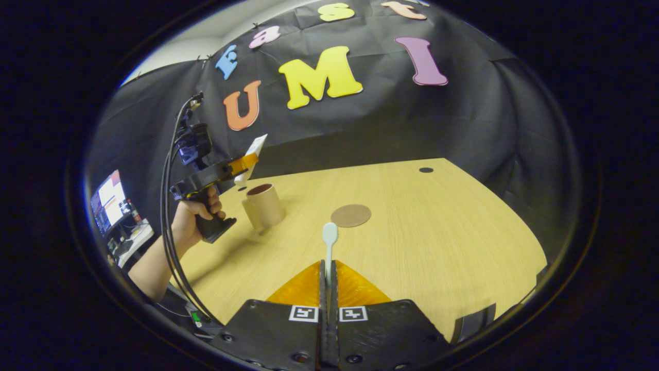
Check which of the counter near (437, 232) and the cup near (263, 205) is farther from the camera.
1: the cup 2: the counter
1
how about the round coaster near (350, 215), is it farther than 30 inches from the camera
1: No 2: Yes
1
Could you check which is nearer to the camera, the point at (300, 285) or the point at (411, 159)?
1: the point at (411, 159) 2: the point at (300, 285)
2
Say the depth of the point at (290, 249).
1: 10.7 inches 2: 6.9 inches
1
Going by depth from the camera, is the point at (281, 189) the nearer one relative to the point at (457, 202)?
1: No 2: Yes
1
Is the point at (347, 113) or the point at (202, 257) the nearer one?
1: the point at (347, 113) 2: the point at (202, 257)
2
